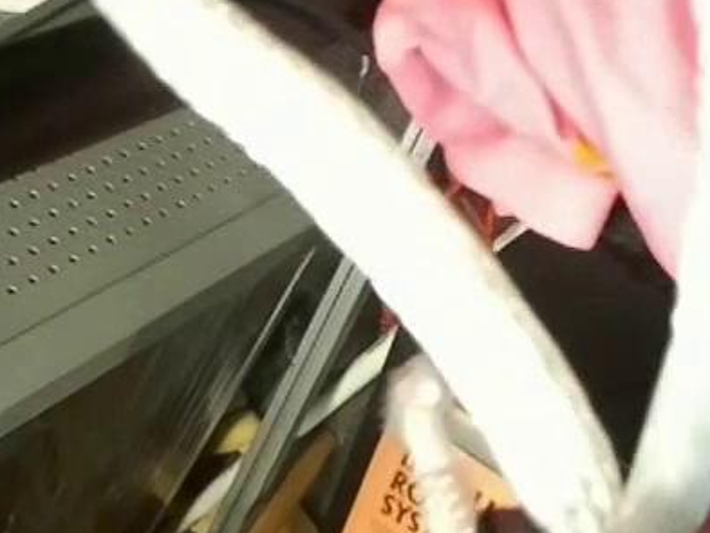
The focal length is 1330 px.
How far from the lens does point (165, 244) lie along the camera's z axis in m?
1.306

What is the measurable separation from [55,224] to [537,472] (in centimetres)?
113.7

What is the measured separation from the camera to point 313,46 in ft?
1.261

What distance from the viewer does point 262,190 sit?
1.441m

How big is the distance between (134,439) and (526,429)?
4.397ft

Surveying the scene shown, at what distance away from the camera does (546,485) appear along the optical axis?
5.97 inches

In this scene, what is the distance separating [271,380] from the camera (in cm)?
170.0

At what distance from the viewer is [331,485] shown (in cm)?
173.1

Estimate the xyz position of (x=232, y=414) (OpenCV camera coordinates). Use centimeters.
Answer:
(-16.4, 19.8, 174.7)

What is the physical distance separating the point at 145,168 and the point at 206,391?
0.332 m

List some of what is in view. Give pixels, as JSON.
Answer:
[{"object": "rope", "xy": [358, 187]}]

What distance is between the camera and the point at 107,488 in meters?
1.521

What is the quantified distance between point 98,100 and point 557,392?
0.191 m

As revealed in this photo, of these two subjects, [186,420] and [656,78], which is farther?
[186,420]

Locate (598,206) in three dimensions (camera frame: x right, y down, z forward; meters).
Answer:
(0.078, -0.019, 0.431)

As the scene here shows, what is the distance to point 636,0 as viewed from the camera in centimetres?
37.8
